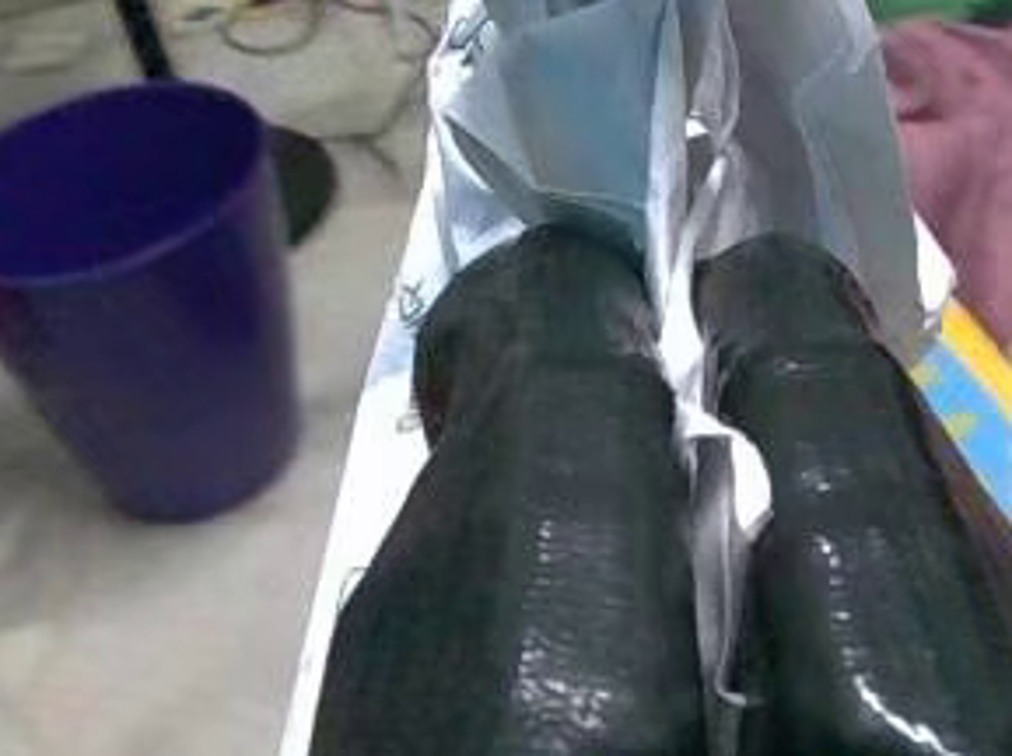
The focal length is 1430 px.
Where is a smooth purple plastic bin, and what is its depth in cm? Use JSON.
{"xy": [194, 404], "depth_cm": 104.8}
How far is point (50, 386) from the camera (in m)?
1.022
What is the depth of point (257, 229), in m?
1.019
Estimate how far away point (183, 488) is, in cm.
110.8
